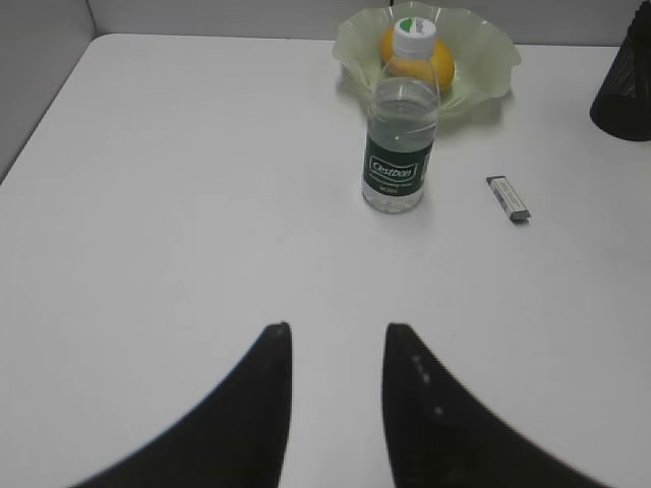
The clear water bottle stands 170 millimetres high.
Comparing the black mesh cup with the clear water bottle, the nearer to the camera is the clear water bottle.
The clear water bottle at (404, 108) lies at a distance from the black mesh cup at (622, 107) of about 302 millimetres.
